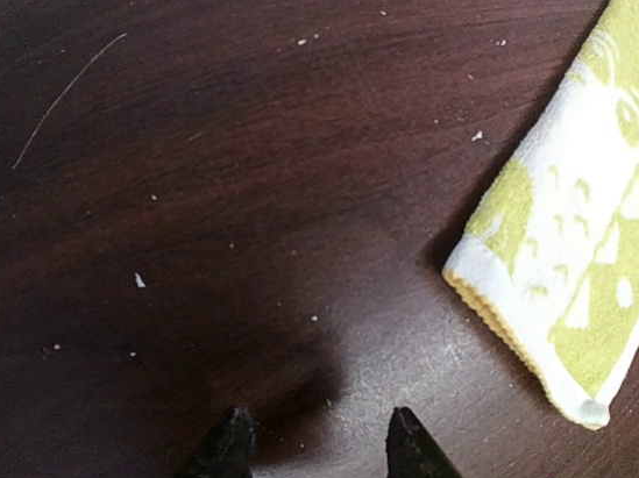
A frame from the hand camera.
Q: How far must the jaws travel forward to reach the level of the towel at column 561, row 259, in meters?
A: 0.050 m
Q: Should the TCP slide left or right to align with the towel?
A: right
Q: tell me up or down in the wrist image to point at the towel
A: up
